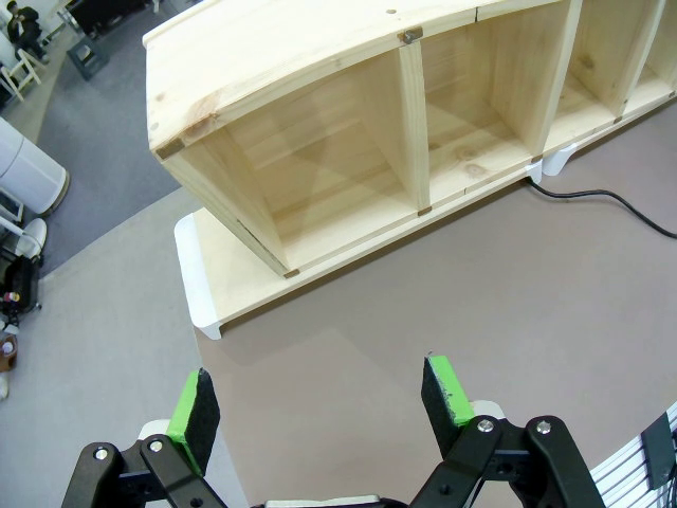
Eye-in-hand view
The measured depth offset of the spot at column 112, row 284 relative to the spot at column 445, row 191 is 127.1 centimeters.
